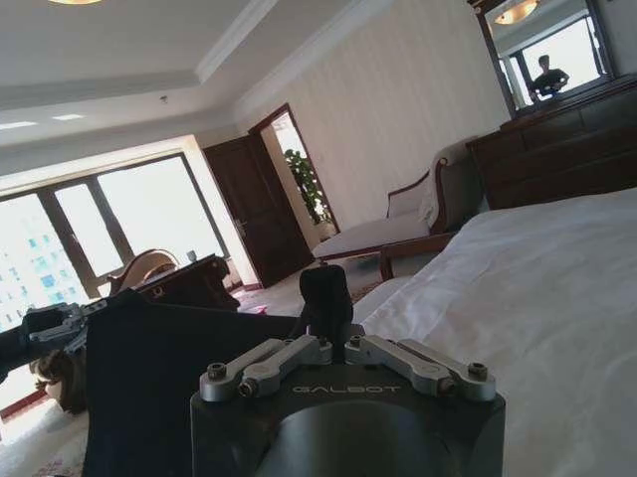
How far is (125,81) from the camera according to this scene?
3.565m

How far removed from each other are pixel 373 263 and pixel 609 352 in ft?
11.476

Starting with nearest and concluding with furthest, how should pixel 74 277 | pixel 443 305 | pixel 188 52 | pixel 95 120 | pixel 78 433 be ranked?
pixel 443 305 < pixel 78 433 < pixel 188 52 < pixel 95 120 < pixel 74 277

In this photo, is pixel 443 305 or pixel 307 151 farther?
pixel 307 151

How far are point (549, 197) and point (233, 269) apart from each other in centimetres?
405.8

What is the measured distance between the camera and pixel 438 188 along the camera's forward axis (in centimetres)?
300.4

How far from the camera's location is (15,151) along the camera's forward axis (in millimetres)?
3805

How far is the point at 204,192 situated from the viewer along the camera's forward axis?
17.466ft

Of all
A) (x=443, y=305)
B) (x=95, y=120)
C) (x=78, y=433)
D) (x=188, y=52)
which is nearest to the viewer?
(x=443, y=305)

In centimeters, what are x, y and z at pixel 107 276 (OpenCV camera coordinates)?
(-257.9, 44.1, 485.8)

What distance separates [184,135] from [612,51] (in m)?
4.309

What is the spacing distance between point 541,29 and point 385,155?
170.7 cm

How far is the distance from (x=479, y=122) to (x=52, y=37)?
324.6 cm

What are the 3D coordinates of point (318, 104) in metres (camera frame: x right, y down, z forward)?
(0.049, -1.568, 4.447)

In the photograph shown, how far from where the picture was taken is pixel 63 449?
267.1cm

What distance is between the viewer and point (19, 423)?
3.678m

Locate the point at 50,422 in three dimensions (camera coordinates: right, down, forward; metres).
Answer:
(-2.276, 1.570, 3.337)

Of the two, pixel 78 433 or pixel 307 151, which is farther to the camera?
pixel 307 151

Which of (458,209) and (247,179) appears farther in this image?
(247,179)

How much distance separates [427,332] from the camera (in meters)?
0.824

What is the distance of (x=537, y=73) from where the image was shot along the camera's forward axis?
9.408 feet

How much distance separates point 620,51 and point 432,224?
1.657 meters

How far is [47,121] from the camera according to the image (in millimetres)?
3468
